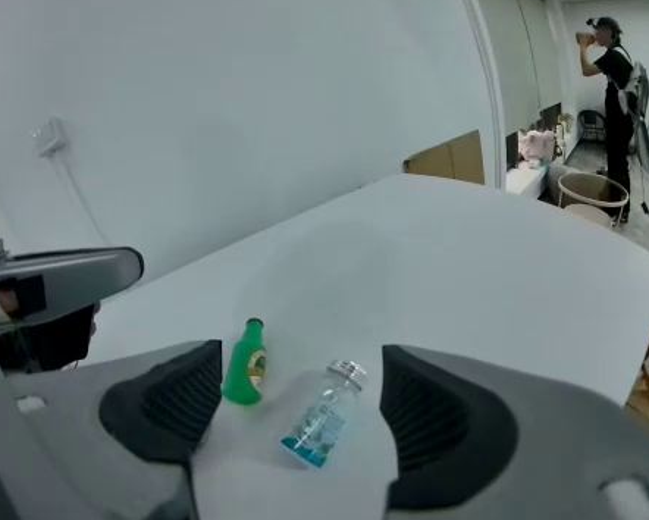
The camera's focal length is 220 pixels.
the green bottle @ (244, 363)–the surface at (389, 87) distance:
91.1 centimetres
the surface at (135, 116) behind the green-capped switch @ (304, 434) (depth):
not in this picture
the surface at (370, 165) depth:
74.3 centimetres
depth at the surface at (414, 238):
33.2 centimetres
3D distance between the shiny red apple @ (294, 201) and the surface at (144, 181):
not in this picture
